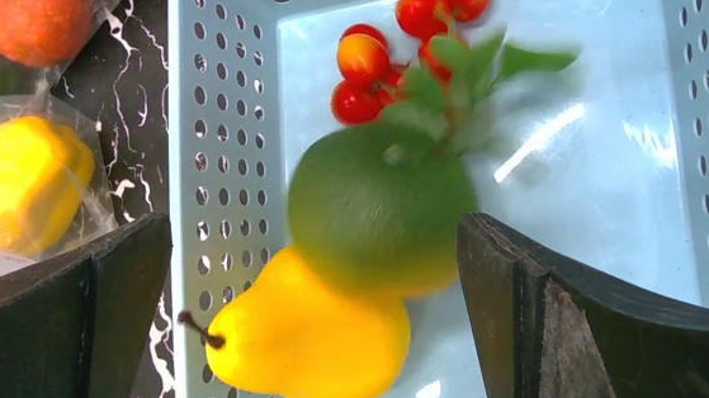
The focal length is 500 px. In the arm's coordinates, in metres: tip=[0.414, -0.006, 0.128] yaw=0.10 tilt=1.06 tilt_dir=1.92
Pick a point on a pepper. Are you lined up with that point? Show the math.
Pepper: at (28, 12)
Going straight down, the gripper lands at: (351, 222)
Error right in the picture ≈ -0.219 m
Error up in the picture ≈ 0.128 m
Picture right, in the arm's axes = (cos(yaw), sin(yaw)) = (cos(0.10), sin(0.10)) = (0.995, 0.100)
Picture up, in the arm's axes = (-sin(yaw), cos(yaw)) = (-0.100, 0.995)
Move = error right · picture right + error up · picture up = -0.219 · (0.995, 0.100) + 0.128 · (-0.100, 0.995) = (-0.231, 0.105) m
Target = tip + move = (0.414, -0.006) + (-0.231, 0.105) = (0.183, 0.099) m
Length of the move = √((-0.231)² + 0.105²) = 0.254 m
Lined up (within 0.02 m)? 0.254 ≥ 0.02, so no
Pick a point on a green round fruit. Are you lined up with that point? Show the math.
Green round fruit: at (378, 202)
Going straight down, the gripper lands at: (351, 222)
Error right in the picture ≈ 0.010 m
Error up in the picture ≈ 0.008 m
Picture right, in the arm's axes = (cos(yaw), sin(yaw)) = (cos(0.10), sin(0.10)) = (0.995, 0.100)
Picture up, in the arm's axes = (-sin(yaw), cos(yaw)) = (-0.100, 0.995)
Move = error right · picture right + error up · picture up = 0.010 · (0.995, 0.100) + 0.008 · (-0.100, 0.995) = (0.009, 0.009) m
Target = tip + move = (0.414, -0.006) + (0.009, 0.009) = (0.423, 0.003) m
Length of the move = √(0.009² + 0.009²) = 0.013 m
Lined up (within 0.02 m)? 0.013 < 0.02, so yes
